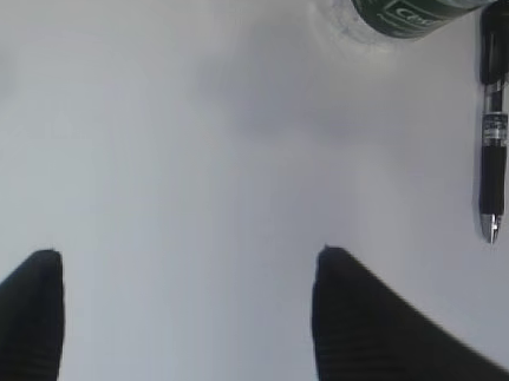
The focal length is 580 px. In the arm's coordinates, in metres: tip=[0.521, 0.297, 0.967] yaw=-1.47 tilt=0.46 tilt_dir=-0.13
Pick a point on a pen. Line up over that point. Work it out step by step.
Pen: pixel (494, 115)
Going straight down, the gripper lands at: (142, 226)
Gap right in the picture ≈ 0.197 m
Gap up in the picture ≈ 0.064 m
Picture right, in the arm's axes = (cos(yaw), sin(yaw)) = (cos(-1.47), sin(-1.47)) = (0.101, -0.995)
Picture up, in the arm's axes = (-sin(yaw), cos(yaw)) = (0.995, 0.101)
Move = gap right · picture right + gap up · picture up = 0.197 · (0.101, -0.995) + 0.064 · (0.995, 0.101) = (0.084, -0.190) m
Target = tip + move = (0.521, 0.297) + (0.084, -0.190) = (0.605, 0.107) m
Distance to move = √(0.084² + (-0.190)²) = 0.208 m
Already lined up (within 0.02 m)? 0.208 ≥ 0.02, so no
